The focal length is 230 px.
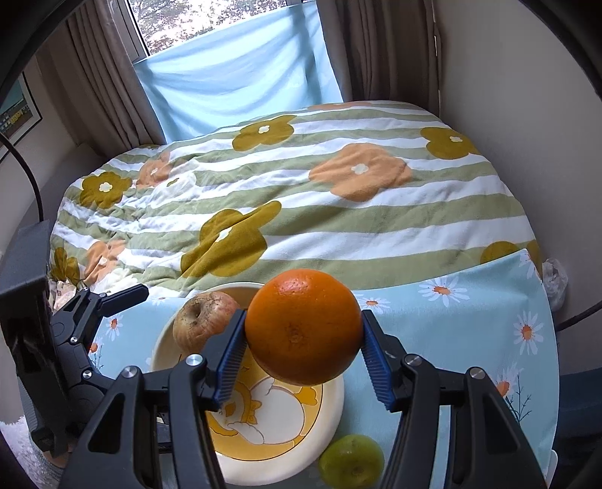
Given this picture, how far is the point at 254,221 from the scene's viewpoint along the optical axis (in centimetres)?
54.2

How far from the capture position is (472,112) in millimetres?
638

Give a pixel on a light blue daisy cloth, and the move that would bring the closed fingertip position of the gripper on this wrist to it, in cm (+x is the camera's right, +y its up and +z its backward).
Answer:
(470, 320), offset (17.4, -3.0, -5.7)

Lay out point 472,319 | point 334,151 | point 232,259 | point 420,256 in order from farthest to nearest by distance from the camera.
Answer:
point 334,151 → point 232,259 → point 420,256 → point 472,319

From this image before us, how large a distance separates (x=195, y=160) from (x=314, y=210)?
61.9cm

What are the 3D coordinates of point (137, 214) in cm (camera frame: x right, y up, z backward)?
(-67.8, 17.5, -76.5)

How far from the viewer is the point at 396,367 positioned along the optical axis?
0.07 meters

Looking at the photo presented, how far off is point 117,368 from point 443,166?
86.8 centimetres

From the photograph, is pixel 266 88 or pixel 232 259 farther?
pixel 266 88

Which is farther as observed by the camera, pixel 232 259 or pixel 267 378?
pixel 232 259

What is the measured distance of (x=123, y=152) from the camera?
103.0 centimetres

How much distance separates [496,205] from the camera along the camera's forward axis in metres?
0.41

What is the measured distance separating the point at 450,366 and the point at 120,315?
44.6 centimetres

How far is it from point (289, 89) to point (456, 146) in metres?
0.95

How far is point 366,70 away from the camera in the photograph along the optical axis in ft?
2.80

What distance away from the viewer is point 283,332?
0.09 m

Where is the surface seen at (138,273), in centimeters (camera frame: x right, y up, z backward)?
(-51.8, -5.2, -59.7)

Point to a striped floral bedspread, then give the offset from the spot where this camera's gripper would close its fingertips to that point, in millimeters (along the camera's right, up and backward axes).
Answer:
(301,195), offset (-2, 191, -440)

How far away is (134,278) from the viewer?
582 mm
